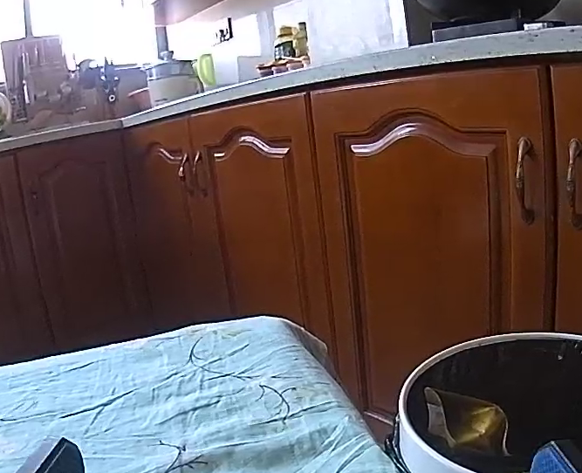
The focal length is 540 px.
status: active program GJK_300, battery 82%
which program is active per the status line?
The active program is GJK_300.
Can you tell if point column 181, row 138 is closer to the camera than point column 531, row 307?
No
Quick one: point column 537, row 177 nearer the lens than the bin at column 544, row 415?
No
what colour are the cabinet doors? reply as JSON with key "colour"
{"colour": "brown"}
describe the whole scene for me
This is a kitchen with a run of glossy wooden cabinets under a pale countertop that holds utensils, jars and other kitchen items. In front there's a surface covered with a wrinkled patterned cloth, and an open bin sits to its right. Bright light comes in at the upper left.
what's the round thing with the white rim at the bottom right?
It's an open bin with a dark inside.
